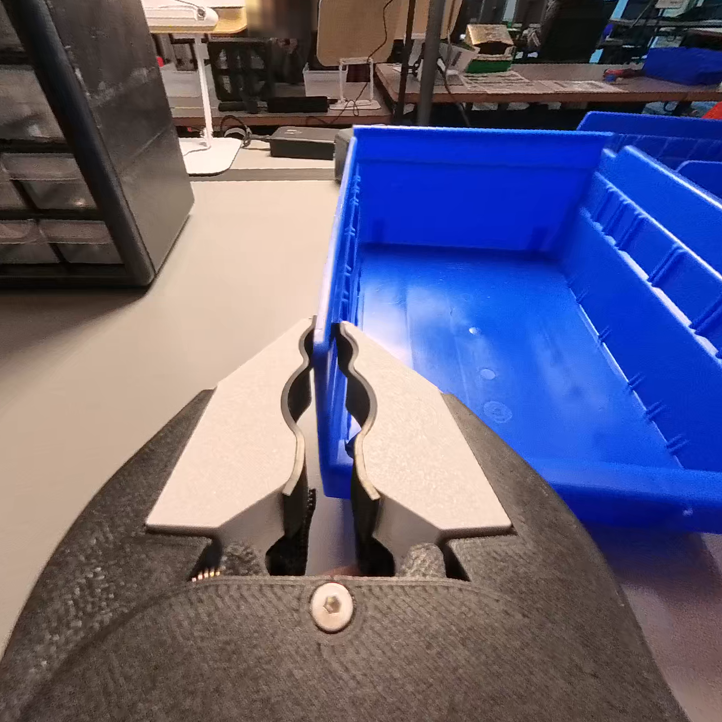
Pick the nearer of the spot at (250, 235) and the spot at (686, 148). spot at (250, 235)
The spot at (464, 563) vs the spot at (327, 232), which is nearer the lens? spot at (464, 563)
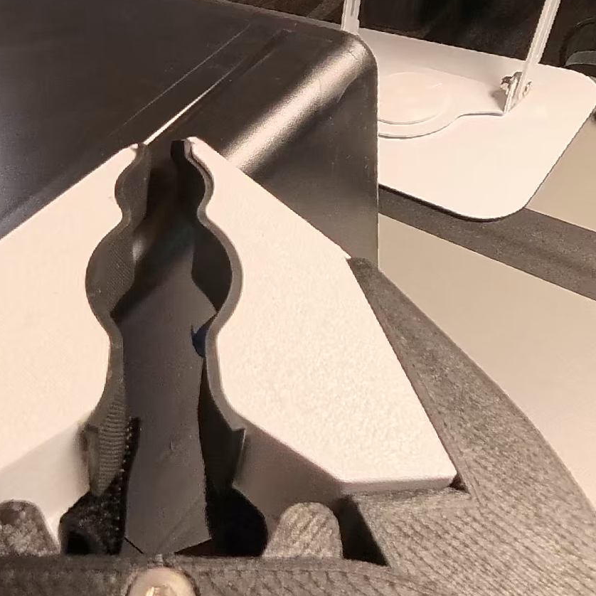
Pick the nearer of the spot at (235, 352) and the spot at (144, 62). spot at (235, 352)
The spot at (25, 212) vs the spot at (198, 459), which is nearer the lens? spot at (25, 212)
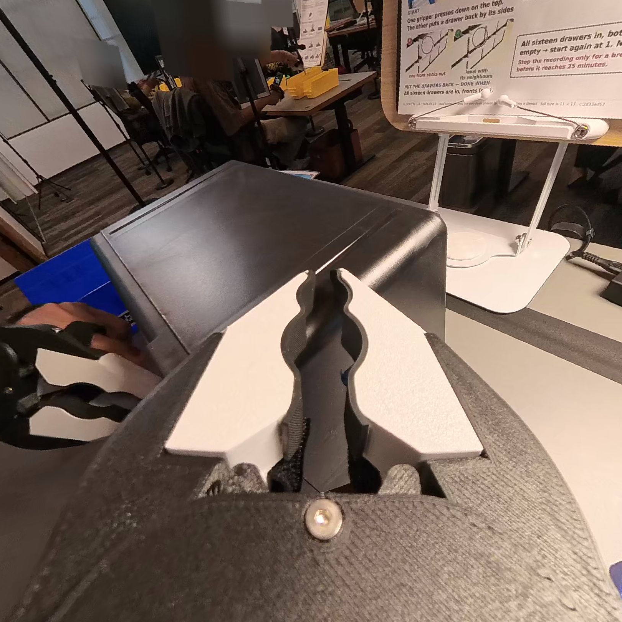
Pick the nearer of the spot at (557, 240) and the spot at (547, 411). spot at (547, 411)
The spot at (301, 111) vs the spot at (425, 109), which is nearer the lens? spot at (425, 109)
